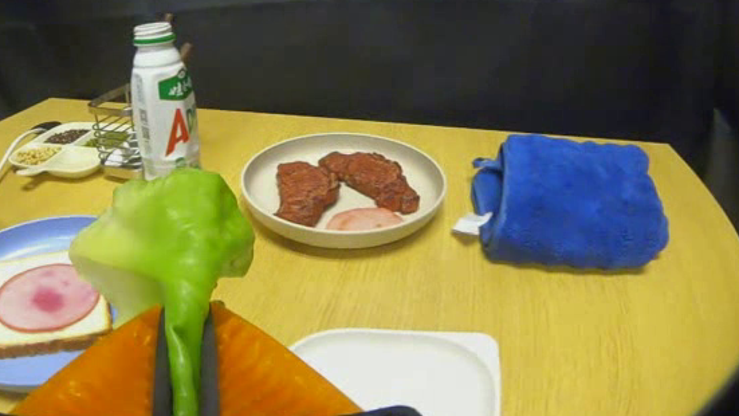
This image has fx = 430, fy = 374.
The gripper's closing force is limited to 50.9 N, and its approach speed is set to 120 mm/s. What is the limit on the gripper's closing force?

50.9 N

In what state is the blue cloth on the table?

Folded into a bundle.

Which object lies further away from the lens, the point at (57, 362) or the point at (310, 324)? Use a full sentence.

Between the point at (57, 362) and the point at (310, 324), the more distant from the lens is the point at (310, 324).

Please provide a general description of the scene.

A gripper with orange sides holds a green, leafy item above a light wooden table. On the table are a round plate of brown meat pieces and a pink slice, a blue plate with a slice of bread topped by a pink round slice, and a white board or tray. A white bottle, a sectioned dish of seasonings, a wire rack and a blue cloth are also present.

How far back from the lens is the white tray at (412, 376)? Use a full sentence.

Measured from the camera, the white tray at (412, 376) is 24.9 cm away.

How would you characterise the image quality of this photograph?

The image is adequately lit but somewhat soft in fine detail.

